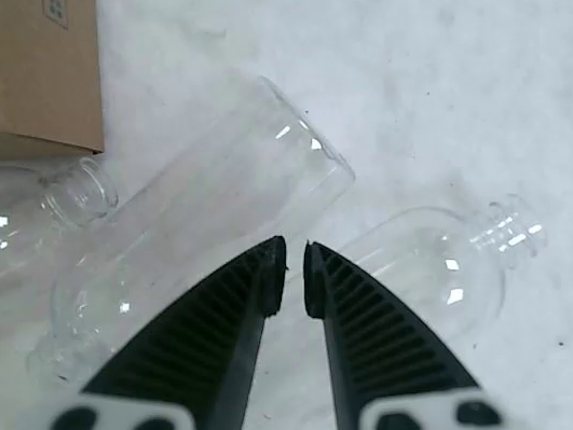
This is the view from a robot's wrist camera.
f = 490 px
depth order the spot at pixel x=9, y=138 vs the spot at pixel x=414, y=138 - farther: the spot at pixel x=414, y=138
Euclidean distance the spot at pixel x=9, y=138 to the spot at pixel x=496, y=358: 6.5 inches
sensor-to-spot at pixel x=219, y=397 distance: 3.5 inches
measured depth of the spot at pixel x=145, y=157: 7.1 inches
